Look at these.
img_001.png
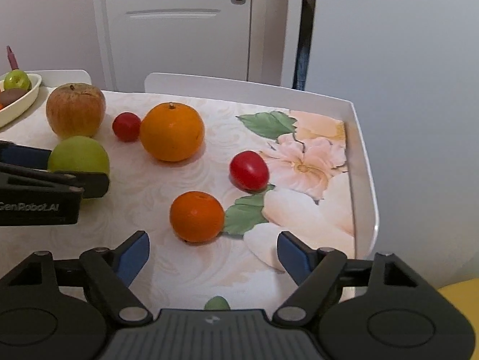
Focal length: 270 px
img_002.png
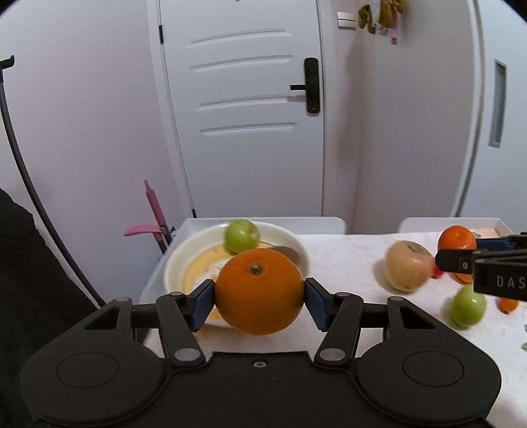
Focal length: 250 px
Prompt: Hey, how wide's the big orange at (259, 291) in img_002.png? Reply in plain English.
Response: Around 51 millimeters across.

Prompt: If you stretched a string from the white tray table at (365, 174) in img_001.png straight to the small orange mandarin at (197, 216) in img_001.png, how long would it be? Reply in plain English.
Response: Approximately 133 millimeters.

